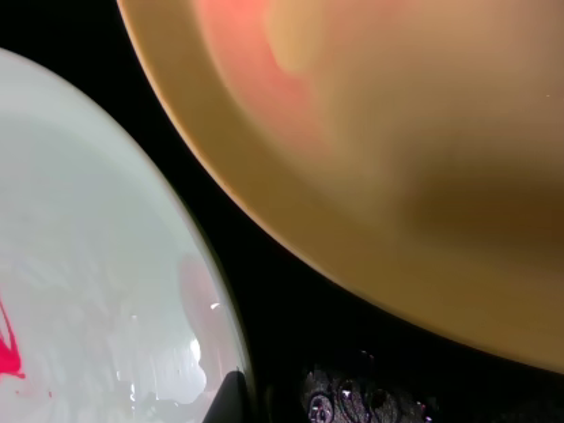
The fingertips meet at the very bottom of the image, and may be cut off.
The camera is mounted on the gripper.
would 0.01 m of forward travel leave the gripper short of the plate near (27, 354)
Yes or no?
Yes.
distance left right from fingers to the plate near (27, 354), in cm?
Left 6.2 cm.
